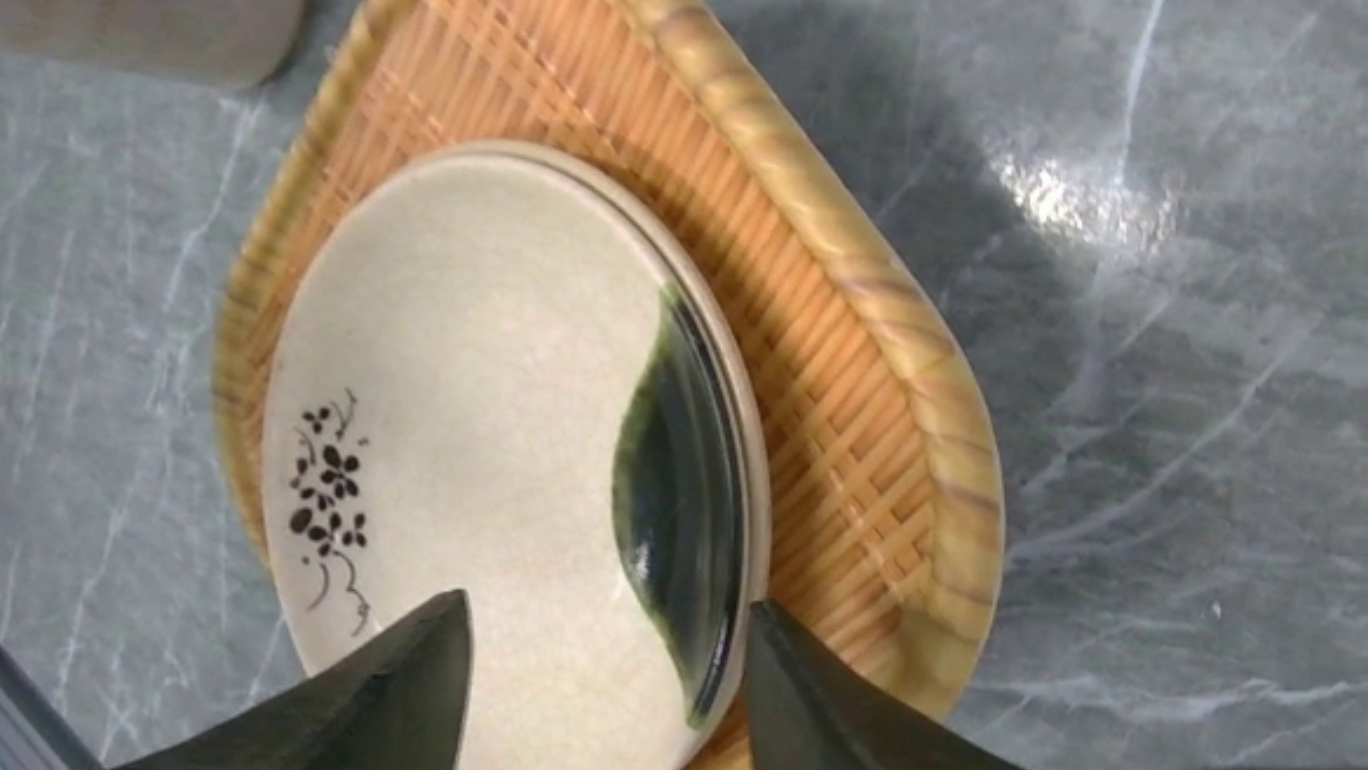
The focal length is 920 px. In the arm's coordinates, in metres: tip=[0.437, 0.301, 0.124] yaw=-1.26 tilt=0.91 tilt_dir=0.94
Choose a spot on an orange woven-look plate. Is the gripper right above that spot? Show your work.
Orange woven-look plate: at (583, 50)
Going straight down, the gripper lands at: (697, 579)
Offset right in the image ~ -0.036 m
Offset up in the image ~ 0.101 m
Image right, in the arm's axes = (cos(yaw), sin(yaw)) = (cos(-1.26), sin(-1.26)) = (0.306, -0.952)
Image up, in the arm's axes = (-sin(yaw), cos(yaw)) = (0.952, 0.306)
Move = offset right * image right + offset up * image up = -0.036 * (0.306, -0.952) + 0.101 * (0.952, 0.306) = (0.085, 0.065) m
Goal = tip + move = (0.437, 0.301) + (0.085, 0.065) = (0.522, 0.366) m
Length of the move = sqrt(0.085**2 + 0.065**2) = 0.107 m
Lined up (within 0.02 m)? 0.107 >= 0.02, so no
